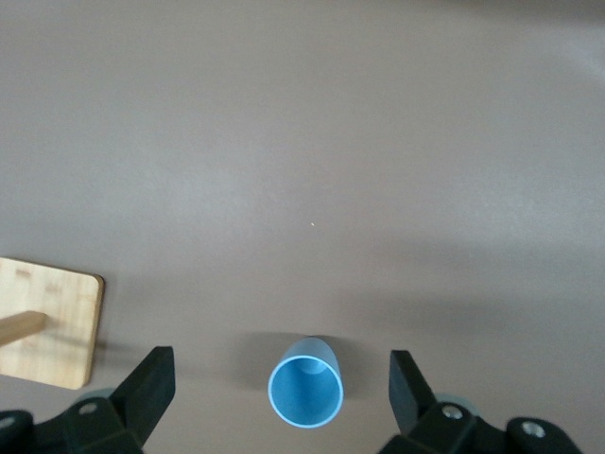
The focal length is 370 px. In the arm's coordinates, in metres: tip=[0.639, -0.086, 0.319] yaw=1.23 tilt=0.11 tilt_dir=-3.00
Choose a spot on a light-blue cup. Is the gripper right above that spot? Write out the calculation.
Light-blue cup: pixel (305, 383)
Where the gripper would land: (310, 279)
Error right in the image: about -0.009 m
Error up in the image: about -0.131 m
Image right, in the arm's axes = (cos(yaw), sin(yaw)) = (cos(1.23), sin(1.23)) = (0.334, 0.942)
Image up, in the arm's axes = (-sin(yaw), cos(yaw)) = (-0.942, 0.334)
Move = error right * image right + error up * image up = -0.009 * (0.334, 0.942) + (-0.131) * (-0.942, 0.334) = (0.120, -0.052) m
Goal = tip + move = (0.639, -0.086) + (0.120, -0.052) = (0.759, -0.138) m
Length of the move = sqrt(0.120^2 + (-0.052)^2) = 0.131 m
Lined up (within 0.02 m)? 0.131 >= 0.02, so no
